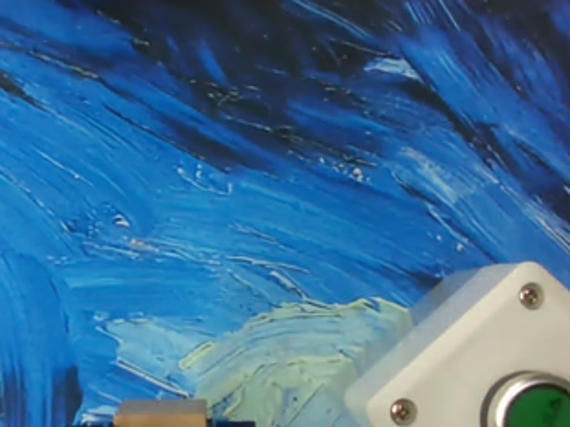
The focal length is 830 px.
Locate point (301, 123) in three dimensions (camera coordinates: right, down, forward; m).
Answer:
(0.006, -0.036, 0.333)

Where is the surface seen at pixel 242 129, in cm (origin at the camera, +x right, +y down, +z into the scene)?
(-1.7, -3.4, 33.0)

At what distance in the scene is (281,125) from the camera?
332mm

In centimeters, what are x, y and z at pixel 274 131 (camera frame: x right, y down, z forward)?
(-0.4, -3.3, 33.1)

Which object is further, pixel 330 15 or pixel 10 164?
pixel 330 15

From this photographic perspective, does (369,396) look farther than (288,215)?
No

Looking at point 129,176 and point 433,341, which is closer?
point 433,341

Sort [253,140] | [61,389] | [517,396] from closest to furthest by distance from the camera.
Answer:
[517,396] < [61,389] < [253,140]

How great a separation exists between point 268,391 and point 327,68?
12.9 centimetres

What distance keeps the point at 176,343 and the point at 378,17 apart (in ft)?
0.503

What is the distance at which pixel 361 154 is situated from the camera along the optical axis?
0.334 meters

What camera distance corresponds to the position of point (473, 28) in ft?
1.134

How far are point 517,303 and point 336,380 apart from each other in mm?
87

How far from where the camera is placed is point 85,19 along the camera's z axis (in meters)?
0.328

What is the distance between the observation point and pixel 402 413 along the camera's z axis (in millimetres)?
252

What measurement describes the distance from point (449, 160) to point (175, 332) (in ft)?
0.418

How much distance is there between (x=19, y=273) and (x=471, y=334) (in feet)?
0.550

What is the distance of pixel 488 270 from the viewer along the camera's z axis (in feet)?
0.942

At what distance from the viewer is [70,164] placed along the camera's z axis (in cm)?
32.0

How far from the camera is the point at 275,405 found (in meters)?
0.317

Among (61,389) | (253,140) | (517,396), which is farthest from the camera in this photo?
(253,140)

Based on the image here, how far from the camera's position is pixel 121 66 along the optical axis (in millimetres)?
327

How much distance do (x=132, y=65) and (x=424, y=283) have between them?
0.469 ft
